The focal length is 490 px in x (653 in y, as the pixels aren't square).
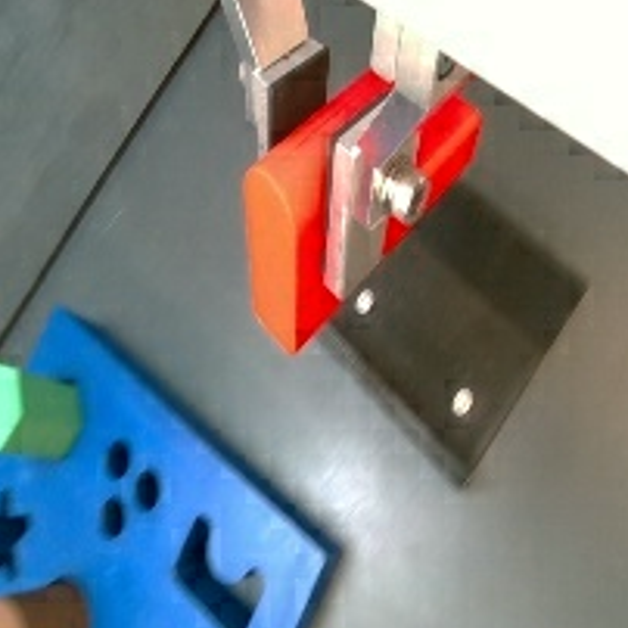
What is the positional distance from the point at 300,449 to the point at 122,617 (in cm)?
13.0

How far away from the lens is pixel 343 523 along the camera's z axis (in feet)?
0.992

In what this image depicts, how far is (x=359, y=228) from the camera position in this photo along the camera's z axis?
125 mm

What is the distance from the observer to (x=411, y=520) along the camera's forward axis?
0.961ft

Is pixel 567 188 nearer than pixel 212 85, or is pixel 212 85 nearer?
pixel 567 188

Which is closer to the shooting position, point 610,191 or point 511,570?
point 511,570

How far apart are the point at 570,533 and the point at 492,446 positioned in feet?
0.170

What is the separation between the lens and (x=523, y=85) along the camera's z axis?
7.3 centimetres

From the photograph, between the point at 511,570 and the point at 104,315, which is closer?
the point at 511,570

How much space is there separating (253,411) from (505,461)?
160mm

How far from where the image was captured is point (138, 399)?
300 millimetres

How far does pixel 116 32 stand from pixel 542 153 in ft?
1.052

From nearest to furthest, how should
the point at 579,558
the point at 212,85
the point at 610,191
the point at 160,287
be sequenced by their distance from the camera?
the point at 579,558
the point at 610,191
the point at 160,287
the point at 212,85

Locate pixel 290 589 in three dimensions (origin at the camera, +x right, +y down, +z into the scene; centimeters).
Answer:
(-1.2, 11.0, 25.5)

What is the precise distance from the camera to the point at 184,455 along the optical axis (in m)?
0.285

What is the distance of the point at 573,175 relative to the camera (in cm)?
31.0

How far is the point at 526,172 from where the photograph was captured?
1.042ft

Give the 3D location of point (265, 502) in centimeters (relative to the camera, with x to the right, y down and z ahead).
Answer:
(-2.7, 7.9, 26.8)

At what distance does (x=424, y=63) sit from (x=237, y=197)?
285mm

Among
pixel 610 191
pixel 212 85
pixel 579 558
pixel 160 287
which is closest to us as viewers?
pixel 579 558

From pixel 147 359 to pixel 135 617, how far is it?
5.55 inches

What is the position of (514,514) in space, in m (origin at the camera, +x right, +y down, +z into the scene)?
(0.114, 0.086, 0.280)

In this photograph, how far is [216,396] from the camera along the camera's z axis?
0.341 metres
